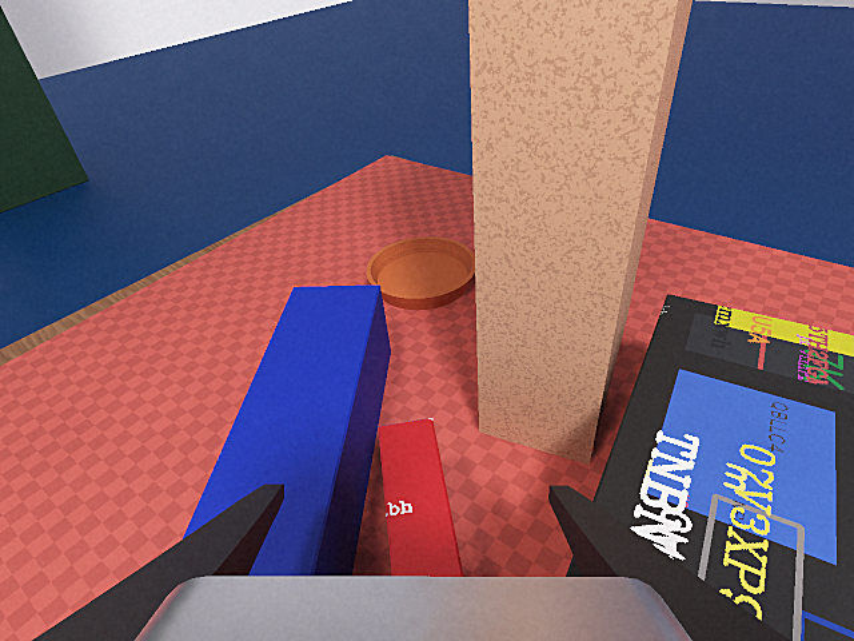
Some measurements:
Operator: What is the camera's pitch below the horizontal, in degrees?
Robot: 39
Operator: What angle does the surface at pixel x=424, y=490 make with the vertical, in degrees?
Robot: 90
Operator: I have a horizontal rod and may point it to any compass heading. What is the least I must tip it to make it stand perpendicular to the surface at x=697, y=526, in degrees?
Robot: 90
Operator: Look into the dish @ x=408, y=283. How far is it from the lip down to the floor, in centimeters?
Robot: 0.9
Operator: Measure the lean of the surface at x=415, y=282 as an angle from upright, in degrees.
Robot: 90
